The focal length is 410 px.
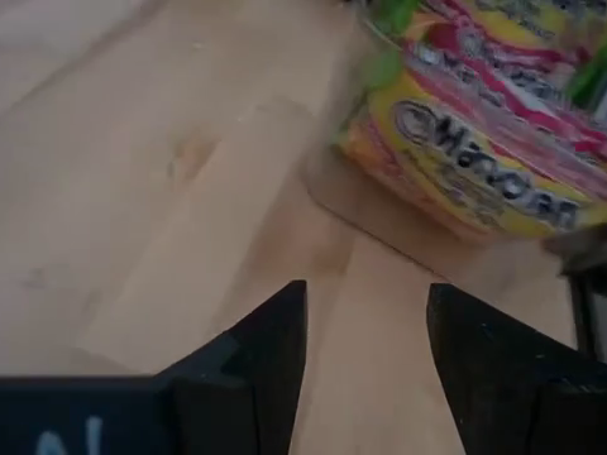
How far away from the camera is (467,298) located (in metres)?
0.090

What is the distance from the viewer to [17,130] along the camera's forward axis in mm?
211

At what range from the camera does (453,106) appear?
0.561 ft

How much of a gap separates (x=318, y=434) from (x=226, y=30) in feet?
0.917

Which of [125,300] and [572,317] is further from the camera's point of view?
[572,317]

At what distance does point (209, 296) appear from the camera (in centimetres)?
19.2

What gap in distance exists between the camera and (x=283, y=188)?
24.1cm

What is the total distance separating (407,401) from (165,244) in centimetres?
13.8

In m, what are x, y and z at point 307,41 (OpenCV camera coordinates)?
(0.004, -0.154, 0.339)

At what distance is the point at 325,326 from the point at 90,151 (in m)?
0.149

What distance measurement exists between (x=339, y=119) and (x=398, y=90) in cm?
12.0

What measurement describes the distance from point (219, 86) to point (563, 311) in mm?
270

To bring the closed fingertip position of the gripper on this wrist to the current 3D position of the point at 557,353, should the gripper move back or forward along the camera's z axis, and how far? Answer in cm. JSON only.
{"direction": "back", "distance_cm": 4.5}

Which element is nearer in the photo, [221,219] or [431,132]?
[431,132]

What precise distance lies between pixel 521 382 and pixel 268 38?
0.319 m

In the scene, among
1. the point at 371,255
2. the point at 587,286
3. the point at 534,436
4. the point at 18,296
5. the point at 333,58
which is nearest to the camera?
the point at 534,436

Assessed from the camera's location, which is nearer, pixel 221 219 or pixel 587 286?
pixel 221 219

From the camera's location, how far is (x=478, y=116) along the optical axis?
171 mm

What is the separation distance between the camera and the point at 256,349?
0.068m

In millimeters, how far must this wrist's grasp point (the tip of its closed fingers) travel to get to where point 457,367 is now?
30

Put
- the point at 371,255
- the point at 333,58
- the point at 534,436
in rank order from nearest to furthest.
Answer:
1. the point at 534,436
2. the point at 371,255
3. the point at 333,58

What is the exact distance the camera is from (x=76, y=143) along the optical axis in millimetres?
217

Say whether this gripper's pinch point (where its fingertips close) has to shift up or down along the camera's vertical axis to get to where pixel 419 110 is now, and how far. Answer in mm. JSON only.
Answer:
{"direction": "up", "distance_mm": 71}

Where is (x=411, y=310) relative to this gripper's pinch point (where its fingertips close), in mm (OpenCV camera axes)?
(41, 25, 112)

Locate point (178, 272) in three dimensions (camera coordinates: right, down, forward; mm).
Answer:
(-57, 21, 194)

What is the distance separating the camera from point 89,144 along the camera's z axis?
0.718 feet

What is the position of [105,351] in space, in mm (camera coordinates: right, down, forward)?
(-78, 49, 167)
